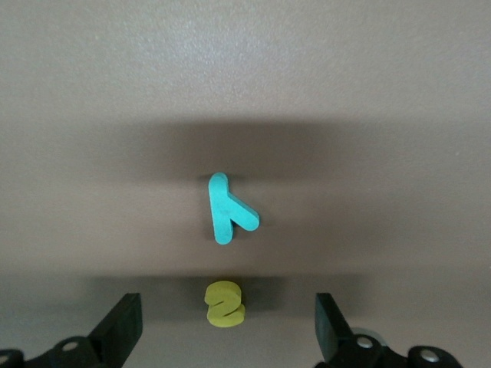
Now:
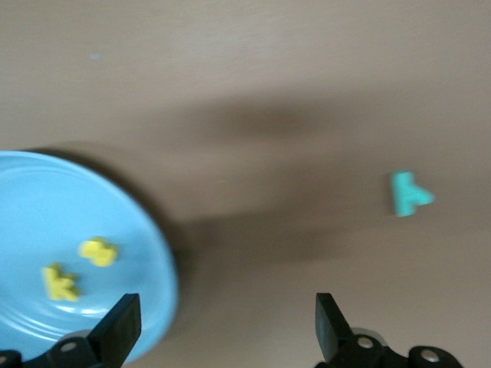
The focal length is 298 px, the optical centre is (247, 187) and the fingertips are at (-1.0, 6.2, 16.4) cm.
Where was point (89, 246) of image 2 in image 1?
out of view
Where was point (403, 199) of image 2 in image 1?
[223, 217]
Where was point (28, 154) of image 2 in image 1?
out of view
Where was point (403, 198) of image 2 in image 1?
[223, 216]
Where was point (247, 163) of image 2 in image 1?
out of view
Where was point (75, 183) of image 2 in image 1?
out of view
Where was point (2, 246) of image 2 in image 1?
out of view
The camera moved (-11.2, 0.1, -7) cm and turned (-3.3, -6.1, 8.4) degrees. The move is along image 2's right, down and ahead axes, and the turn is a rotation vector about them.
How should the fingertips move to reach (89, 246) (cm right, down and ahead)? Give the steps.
Same point in image 1: out of view, so can't triangulate
Depth ≈ 23.3 cm
Right of the camera ≈ -12.5 cm
Down from the camera ≈ 4.7 cm
From the fingertips = (right, down, depth) − fingertips = (-12.5, 4.7, 23.3) − (-1.0, 6.2, 16.4) = (-11.5, -1.5, 6.9) cm
Between the fingers? no
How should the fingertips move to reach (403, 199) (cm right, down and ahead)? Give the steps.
Same point in image 1: (223, 217)
Lens distortion: small
Corrected for the turn = (223, 217) rotated by (3.3, 6.1, -8.4) degrees = (258, 201)
Disparity in x = 258 − 403 = -145 px
Pixels from centre = 258 − 247 = 11 px
Depth = (focal length × move right − pixels from centre × move ahead) ÷ disparity = (298 × (-11.2) − 11 × (-7)) ÷ (-145) = (-3337.6 − (-77)) ÷ (-145) = -3260.6 ÷ (-145) = 22.5 cm
Right of the camera = (x − centre x) × depth ÷ focal length = (403 − 247) × 22.5 ÷ 298 = 11.8 cm
Down from the camera = (y − centre y) × depth ÷ focal length = (199 − 187) × 22.5 ÷ 298 = 0.9 cm
From the fingertips = (right, down, depth) − fingertips = (11.8, 0.9, 22.5) − (-1.0, 6.2, 16.4) = (12.8, -5.3, 6.1) cm
Between the fingers? no
